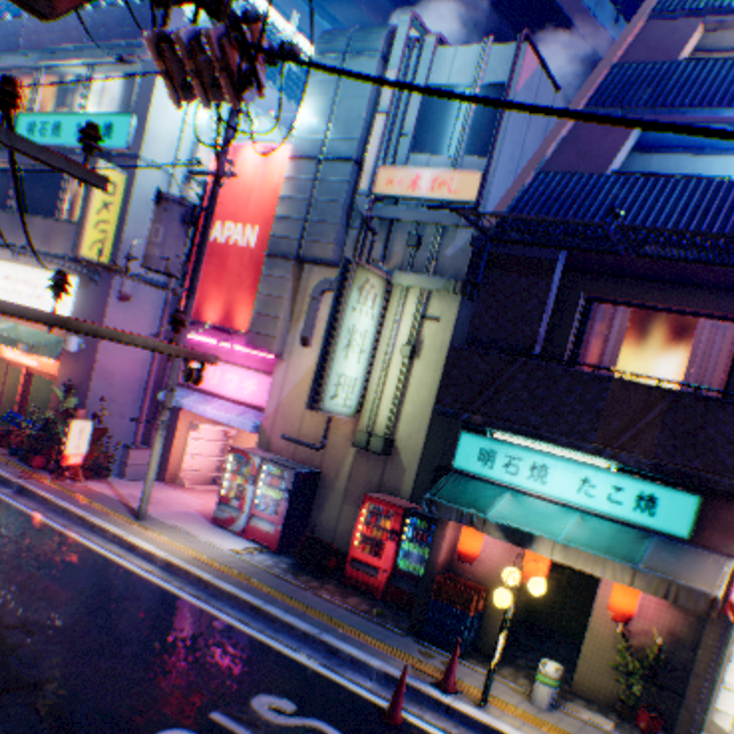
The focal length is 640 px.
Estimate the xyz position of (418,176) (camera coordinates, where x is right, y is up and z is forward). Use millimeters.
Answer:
(1305, 4260, 15417)

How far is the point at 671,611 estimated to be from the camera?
9.57 meters

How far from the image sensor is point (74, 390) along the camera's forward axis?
18654 millimetres

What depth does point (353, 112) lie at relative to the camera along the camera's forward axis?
16737 millimetres

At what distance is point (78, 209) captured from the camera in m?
21.6

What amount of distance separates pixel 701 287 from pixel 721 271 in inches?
36.7

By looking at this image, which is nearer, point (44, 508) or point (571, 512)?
point (571, 512)

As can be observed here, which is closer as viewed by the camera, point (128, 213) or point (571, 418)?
point (571, 418)

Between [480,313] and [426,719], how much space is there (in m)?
6.56

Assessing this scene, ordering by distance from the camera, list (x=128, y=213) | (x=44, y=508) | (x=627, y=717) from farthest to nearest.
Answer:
(x=128, y=213) > (x=44, y=508) > (x=627, y=717)

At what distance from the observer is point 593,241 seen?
371 inches

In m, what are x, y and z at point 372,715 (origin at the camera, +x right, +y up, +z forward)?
(0.08, -4.99, 8.56)

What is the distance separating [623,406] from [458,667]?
17.5 feet

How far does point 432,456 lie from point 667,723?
747cm

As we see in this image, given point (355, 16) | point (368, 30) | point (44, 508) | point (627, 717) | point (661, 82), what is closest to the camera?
point (627, 717)

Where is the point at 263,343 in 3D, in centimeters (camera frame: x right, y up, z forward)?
(-253, 49, 1718)

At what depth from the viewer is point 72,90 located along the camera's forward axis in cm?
2275

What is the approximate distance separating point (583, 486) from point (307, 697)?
5.47 m

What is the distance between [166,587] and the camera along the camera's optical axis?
1200 centimetres

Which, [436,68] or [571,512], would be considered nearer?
[571,512]

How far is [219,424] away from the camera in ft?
70.3

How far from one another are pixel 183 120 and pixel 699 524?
17.2 metres

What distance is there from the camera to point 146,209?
63.4 feet
